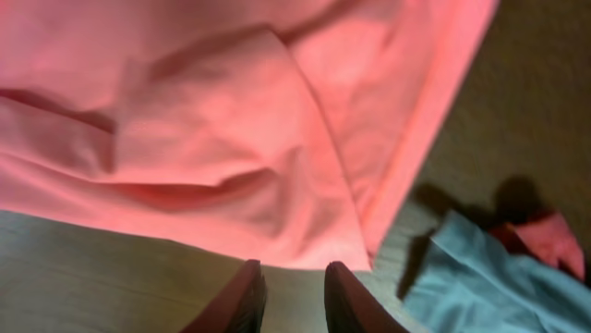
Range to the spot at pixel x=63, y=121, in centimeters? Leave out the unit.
18.6
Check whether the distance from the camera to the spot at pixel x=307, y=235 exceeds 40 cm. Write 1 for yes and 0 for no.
0
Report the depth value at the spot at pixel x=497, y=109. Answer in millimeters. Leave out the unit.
176
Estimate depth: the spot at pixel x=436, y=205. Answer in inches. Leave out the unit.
7.5
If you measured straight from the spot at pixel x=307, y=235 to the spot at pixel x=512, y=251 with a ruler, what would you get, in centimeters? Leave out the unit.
12.0
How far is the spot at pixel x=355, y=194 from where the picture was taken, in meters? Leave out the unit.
0.190
